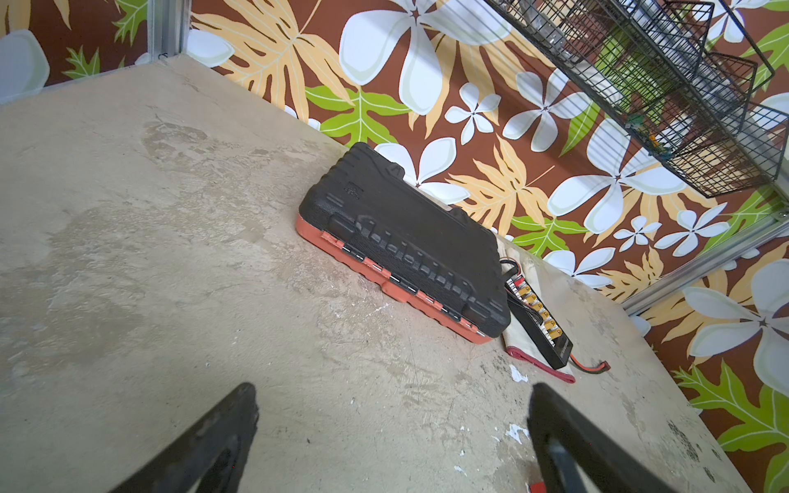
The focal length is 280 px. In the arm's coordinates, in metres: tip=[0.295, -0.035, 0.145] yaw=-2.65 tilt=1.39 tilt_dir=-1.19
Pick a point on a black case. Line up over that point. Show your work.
Black case: pixel (437, 250)
Spot straight below the gripper: below the image
Offset right in the image ~ 0.106 m
Offset up in the image ~ 0.208 m
Image right, in the arm's axes = (cos(yaw), sin(yaw)) = (cos(-2.65), sin(-2.65)) = (-0.882, -0.472)
Image up, in the arm's axes = (-sin(yaw), cos(yaw)) = (0.472, -0.882)
Move = offset right * image right + offset up * image up = 0.106 * (-0.882, -0.472) + 0.208 * (0.472, -0.882) = (0.005, -0.233) m
Goal = tip + move = (0.295, -0.035) + (0.005, -0.233) = (0.300, -0.268) m
Length of the move = sqrt(0.005**2 + (-0.233)**2) = 0.233 m
Lined up before moving (within 0.02 m)? 0.233 >= 0.02, so no
